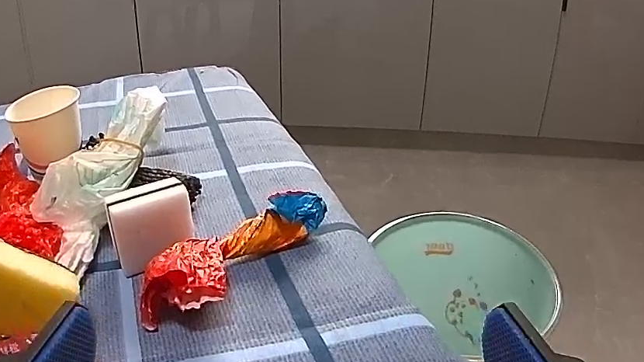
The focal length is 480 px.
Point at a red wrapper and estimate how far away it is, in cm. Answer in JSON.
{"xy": [189, 274], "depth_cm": 26.7}
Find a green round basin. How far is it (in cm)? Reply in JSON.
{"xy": [456, 264], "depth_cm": 57.0}
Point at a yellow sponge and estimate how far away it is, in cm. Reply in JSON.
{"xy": [12, 292], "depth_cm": 23.2}
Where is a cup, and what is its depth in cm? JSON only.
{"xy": [43, 120], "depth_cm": 36.4}
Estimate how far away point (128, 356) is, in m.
0.259
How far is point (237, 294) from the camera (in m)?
0.306
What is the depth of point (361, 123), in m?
1.441
